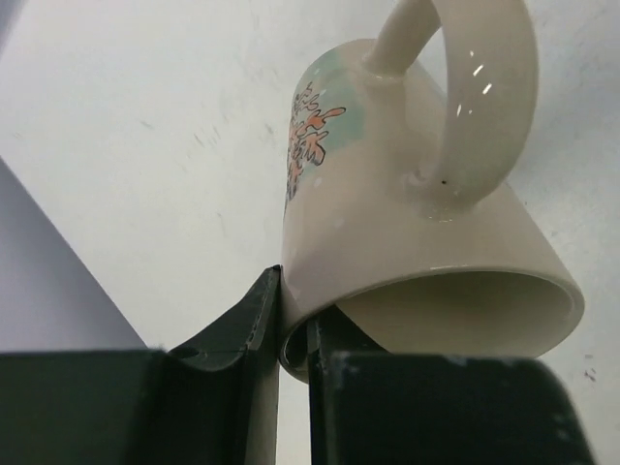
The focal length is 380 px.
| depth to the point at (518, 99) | 7 cm |
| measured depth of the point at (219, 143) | 35 cm |
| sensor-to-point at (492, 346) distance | 14 cm |
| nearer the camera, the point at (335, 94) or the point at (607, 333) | the point at (335, 94) |
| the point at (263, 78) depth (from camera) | 32 cm |
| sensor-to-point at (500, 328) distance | 14 cm |
